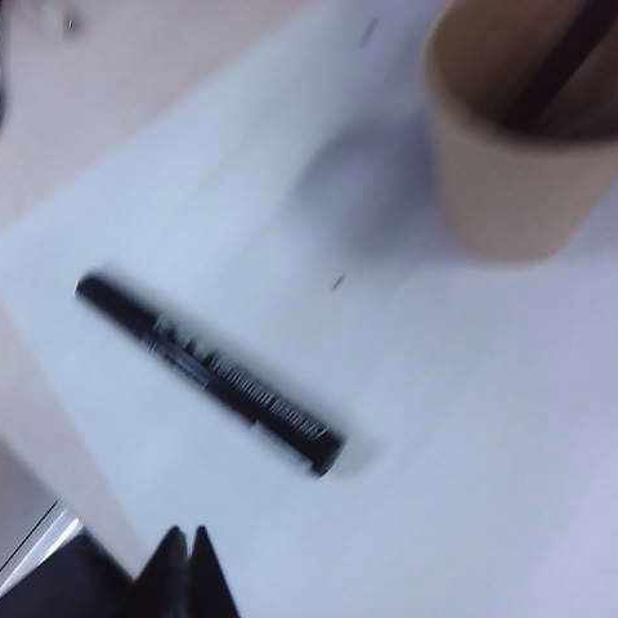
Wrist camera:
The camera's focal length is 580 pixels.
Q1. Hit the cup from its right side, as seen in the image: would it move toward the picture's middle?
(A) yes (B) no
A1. (A) yes

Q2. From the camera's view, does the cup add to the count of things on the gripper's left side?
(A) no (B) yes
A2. (A) no

